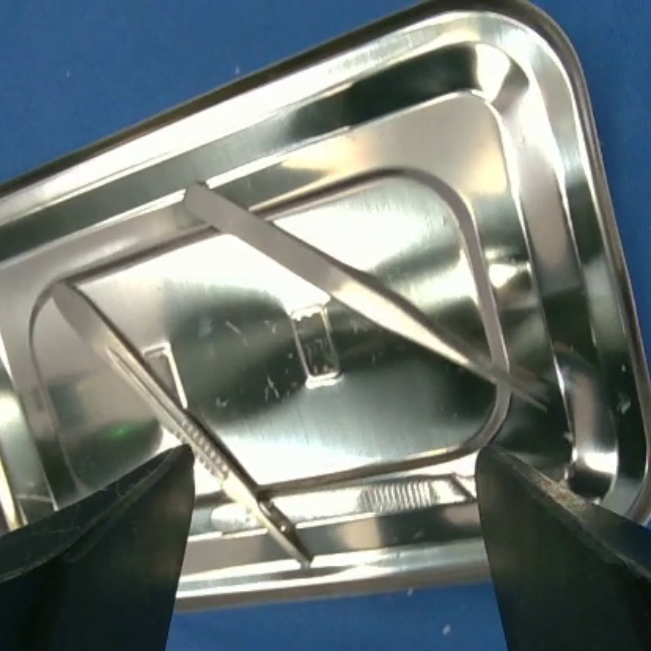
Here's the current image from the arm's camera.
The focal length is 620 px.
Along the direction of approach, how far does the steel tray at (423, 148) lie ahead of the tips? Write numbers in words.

three inches

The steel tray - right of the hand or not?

yes

